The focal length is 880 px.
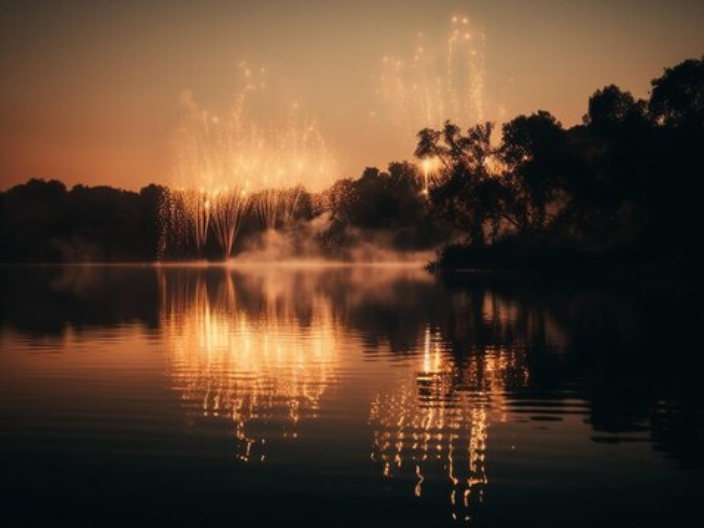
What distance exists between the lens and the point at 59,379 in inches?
982

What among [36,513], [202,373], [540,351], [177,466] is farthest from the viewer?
[540,351]

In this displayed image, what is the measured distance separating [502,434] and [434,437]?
1394mm

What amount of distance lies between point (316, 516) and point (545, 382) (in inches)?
531

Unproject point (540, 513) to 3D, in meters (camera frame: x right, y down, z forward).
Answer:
(2.66, 3.53, 12.41)

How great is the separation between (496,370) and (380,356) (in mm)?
4846

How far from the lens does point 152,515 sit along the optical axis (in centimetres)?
1244

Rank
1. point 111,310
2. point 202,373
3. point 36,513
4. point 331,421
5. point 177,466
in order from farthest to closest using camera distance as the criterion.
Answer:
point 111,310 → point 202,373 → point 331,421 → point 177,466 → point 36,513

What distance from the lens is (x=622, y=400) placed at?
2171cm

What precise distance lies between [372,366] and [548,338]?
11374mm

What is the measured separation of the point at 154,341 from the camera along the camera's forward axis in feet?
115

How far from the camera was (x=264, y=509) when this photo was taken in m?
12.6

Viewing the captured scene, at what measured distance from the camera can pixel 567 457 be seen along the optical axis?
1557 cm

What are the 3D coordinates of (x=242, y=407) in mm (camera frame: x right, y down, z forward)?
(-2563, 3380, 20582)

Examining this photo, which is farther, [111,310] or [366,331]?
[111,310]

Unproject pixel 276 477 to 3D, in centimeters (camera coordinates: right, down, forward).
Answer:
(-123, 347, 1428)

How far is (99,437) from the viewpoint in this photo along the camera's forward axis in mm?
17337

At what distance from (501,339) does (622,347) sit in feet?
16.5

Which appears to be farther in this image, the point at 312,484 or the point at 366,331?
the point at 366,331

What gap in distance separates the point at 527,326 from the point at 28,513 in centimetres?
3179

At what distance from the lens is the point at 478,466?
48.7 ft

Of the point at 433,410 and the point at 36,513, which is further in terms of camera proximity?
the point at 433,410

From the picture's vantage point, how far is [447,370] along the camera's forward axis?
26721mm
